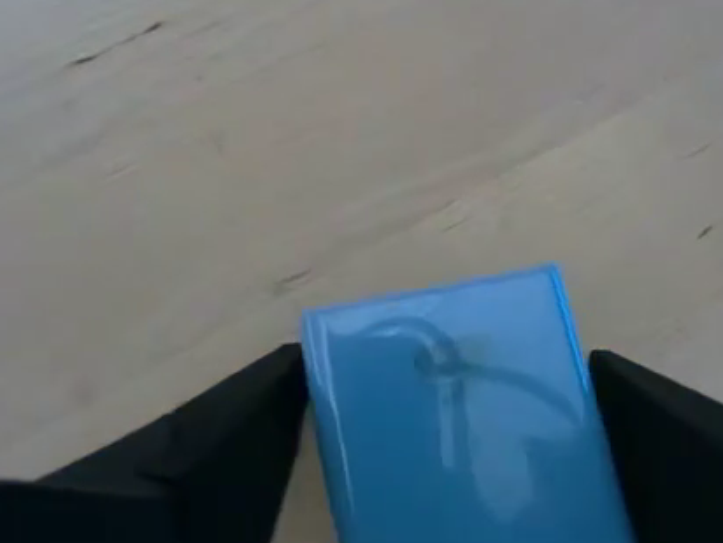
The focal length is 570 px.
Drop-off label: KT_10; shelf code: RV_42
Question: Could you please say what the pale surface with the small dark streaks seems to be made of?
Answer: It seems to be made of wood.

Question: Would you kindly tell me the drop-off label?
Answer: KT_10

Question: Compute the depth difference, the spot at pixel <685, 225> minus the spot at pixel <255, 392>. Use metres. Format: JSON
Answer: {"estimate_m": 0.040}

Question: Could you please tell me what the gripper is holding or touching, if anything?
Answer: A glossy blue block

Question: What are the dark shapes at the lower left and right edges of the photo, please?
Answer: The gripper's fingers

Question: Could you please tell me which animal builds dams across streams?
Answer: The beaver

